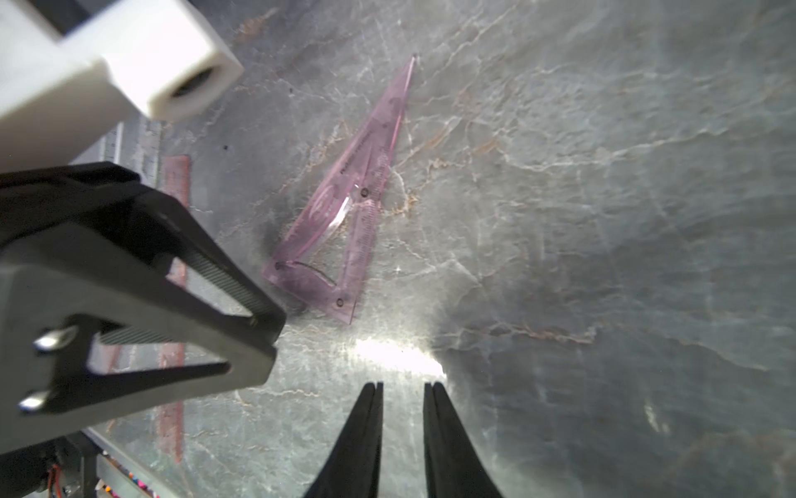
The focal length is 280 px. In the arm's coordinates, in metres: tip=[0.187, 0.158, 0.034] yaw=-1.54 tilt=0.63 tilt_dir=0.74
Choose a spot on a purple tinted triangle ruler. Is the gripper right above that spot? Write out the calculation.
Purple tinted triangle ruler: at (349, 191)
Going straight down, the gripper lands at: (428, 369)
Gap right in the image ≈ -0.042 m
Gap up in the image ≈ 0.074 m
Image right, in the arm's axes = (cos(yaw), sin(yaw)) = (cos(-1.54), sin(-1.54)) = (0.031, -1.000)
Image up, in the arm's axes = (-sin(yaw), cos(yaw)) = (1.000, 0.031)
Move = gap right · image right + gap up · image up = -0.042 · (0.031, -1.000) + 0.074 · (1.000, 0.031) = (0.073, 0.044) m
Target = tip + move = (0.187, 0.158) + (0.073, 0.044) = (0.260, 0.202) m
Length of the move = √(0.073² + 0.044²) = 0.085 m
Lined up (within 0.02 m)? 0.085 ≥ 0.02, so no
